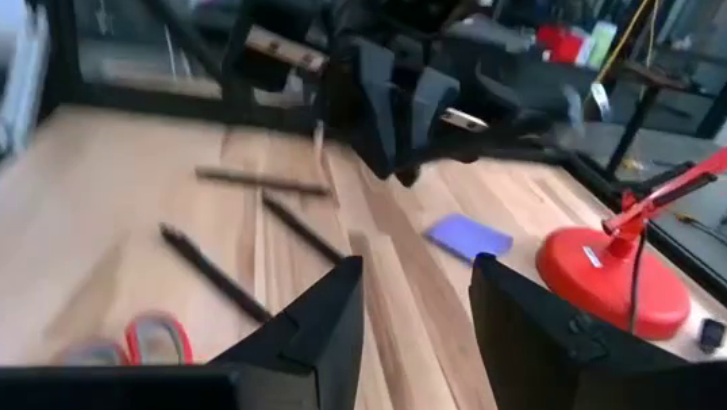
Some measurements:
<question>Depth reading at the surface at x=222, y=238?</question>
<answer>15.4 inches</answer>
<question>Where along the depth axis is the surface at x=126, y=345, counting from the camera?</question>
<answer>11.2 inches</answer>
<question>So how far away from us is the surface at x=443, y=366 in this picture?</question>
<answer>12.6 inches</answer>
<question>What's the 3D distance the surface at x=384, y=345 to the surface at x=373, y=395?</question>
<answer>1.7 inches</answer>
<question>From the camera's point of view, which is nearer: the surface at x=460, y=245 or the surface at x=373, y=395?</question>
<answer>the surface at x=373, y=395</answer>
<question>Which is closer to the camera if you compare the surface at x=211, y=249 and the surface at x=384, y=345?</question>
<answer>the surface at x=384, y=345</answer>
